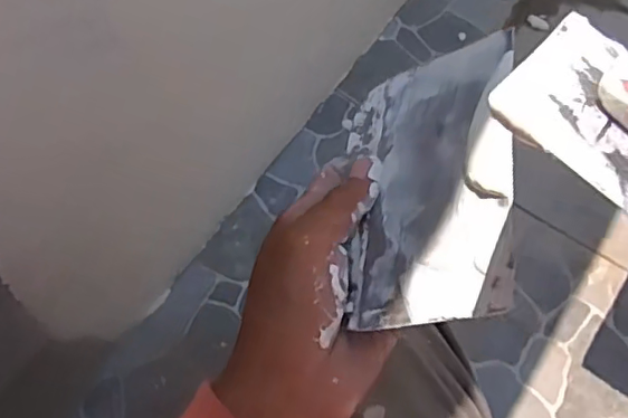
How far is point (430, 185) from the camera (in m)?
0.285
